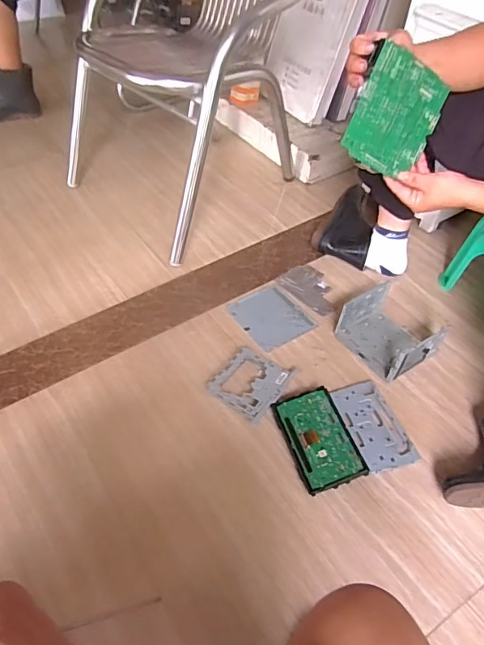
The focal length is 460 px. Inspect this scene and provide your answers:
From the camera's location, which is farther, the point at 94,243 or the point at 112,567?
the point at 94,243

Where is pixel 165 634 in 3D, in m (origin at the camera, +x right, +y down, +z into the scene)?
(-0.119, 0.482, 0.653)

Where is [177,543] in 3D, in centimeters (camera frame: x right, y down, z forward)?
(-11.4, 39.1, 76.6)

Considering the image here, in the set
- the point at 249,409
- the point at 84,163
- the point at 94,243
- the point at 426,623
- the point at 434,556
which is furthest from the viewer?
the point at 84,163

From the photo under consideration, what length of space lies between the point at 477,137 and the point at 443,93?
0.160 m

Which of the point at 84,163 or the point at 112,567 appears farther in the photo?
the point at 84,163

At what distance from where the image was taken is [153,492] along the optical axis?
82.5 centimetres

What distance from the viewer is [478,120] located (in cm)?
93.5

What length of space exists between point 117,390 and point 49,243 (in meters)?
0.576

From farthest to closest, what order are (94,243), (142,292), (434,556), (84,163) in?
1. (84,163)
2. (94,243)
3. (142,292)
4. (434,556)

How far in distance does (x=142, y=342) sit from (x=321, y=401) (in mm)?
434

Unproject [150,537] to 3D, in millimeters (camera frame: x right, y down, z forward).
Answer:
(-162, 383, 769)

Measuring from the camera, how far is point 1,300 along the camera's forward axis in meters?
1.159

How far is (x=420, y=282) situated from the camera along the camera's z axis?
3.986ft

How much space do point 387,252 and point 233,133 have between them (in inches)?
31.59

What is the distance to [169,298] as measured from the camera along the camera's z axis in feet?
3.854

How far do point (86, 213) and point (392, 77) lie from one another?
949 millimetres

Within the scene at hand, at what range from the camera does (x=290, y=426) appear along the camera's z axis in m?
0.908

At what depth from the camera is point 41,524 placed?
0.776 meters

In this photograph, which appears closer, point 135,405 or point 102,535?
point 102,535

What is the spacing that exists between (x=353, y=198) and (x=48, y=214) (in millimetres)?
885

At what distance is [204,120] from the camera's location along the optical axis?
1078mm

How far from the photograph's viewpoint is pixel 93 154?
1.675m
